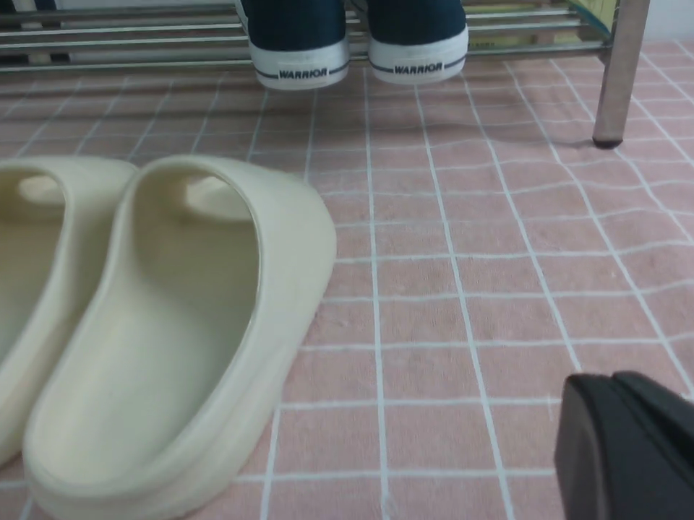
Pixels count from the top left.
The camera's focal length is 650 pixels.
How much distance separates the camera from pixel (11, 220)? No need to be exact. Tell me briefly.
Estimated at 40 cm.
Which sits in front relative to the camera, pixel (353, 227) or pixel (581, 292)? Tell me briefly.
Pixel (581, 292) is closer.
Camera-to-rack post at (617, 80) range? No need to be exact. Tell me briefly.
Looks like 49 cm.
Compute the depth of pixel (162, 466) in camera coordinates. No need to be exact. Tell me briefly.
Somewhere near 25 cm.
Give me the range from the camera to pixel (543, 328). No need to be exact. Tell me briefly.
The depth is 35 cm.
